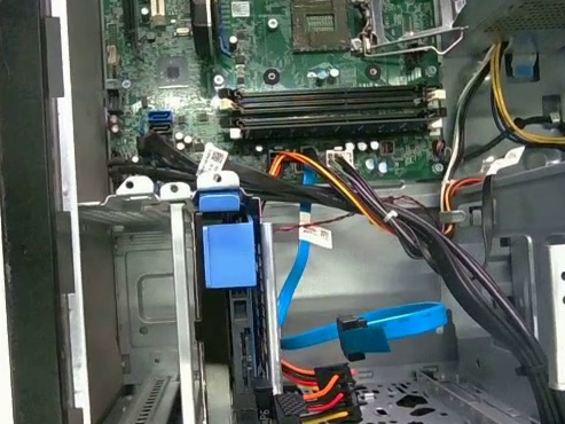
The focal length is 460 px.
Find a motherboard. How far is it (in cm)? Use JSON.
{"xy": [241, 56], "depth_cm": 33.0}
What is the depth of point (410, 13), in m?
0.335
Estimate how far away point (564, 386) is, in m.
0.187
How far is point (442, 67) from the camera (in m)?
0.346
